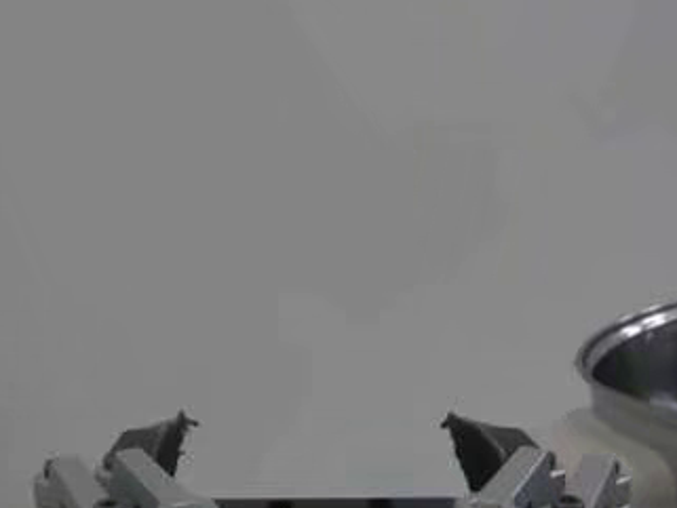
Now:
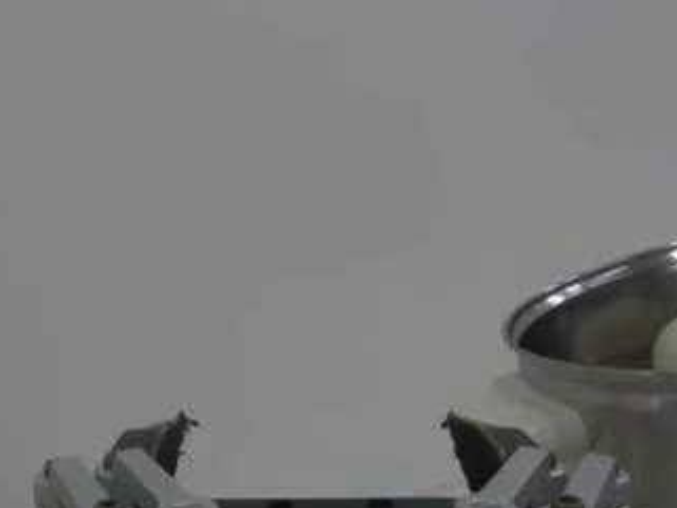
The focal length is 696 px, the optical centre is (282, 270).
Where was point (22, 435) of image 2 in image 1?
[59, 430]
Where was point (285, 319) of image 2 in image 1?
[333, 331]
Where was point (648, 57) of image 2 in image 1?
out of view
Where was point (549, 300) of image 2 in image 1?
[625, 330]
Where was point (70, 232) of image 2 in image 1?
[121, 229]
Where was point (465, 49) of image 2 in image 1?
[536, 63]
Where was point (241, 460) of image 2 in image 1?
[278, 472]
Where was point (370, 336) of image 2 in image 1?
[418, 354]
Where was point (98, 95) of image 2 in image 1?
[157, 92]
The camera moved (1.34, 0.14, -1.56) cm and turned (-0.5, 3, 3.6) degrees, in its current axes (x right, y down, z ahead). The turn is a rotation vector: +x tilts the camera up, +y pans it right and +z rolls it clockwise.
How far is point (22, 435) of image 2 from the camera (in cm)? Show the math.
In image 1: (59, 430)
Lens distortion: small
Corrected for the turn = (59, 430) rotated by (0.5, -3, -3.6) degrees = (29, 441)
Shift in x = 29 - 22 = 7 px, too small to triangulate
Estimated depth ≈ 64.7 cm
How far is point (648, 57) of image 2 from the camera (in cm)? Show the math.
In image 1: out of view, so can't triangulate
Estimated depth ≈ 66.0 cm
